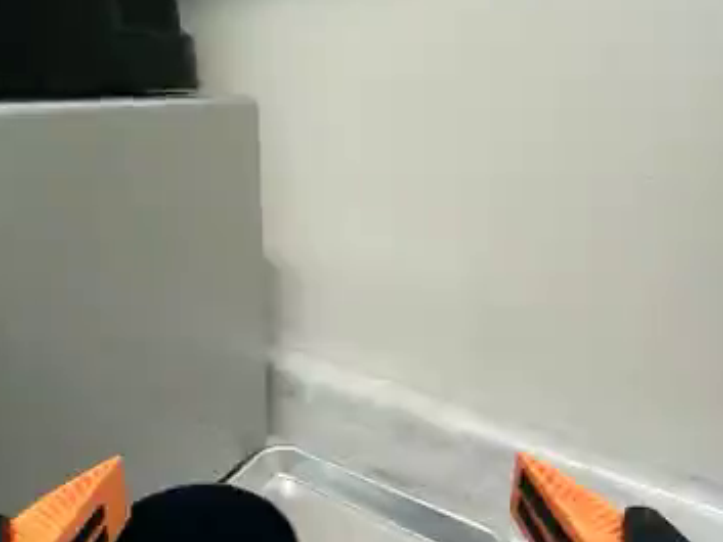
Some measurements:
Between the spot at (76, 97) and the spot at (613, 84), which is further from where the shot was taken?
the spot at (613, 84)
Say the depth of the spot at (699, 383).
about 33.5 centimeters
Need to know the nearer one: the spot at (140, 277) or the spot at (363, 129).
the spot at (140, 277)
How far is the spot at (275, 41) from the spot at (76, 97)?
about 18.7 centimeters
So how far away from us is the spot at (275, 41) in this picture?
about 41.0 centimeters
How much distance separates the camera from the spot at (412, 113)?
about 37.7 centimeters
